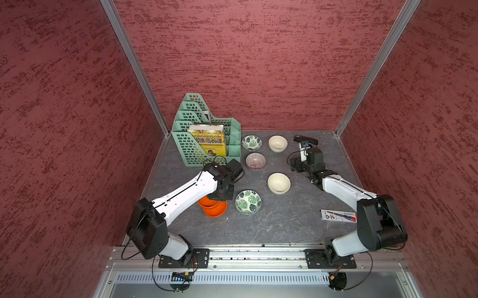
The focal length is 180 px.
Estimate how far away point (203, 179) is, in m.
0.536
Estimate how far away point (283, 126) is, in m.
1.243
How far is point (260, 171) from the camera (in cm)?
102.7
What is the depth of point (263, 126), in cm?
125.5
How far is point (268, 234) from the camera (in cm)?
82.1
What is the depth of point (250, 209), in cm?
88.1
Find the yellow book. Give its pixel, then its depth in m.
(211, 138), 0.894 m
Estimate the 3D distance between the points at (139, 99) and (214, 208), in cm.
70.1
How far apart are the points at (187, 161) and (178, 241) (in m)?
0.491
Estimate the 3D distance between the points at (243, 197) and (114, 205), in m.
0.569
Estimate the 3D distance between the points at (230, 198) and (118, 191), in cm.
51.6
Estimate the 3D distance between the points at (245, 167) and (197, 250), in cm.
47.0
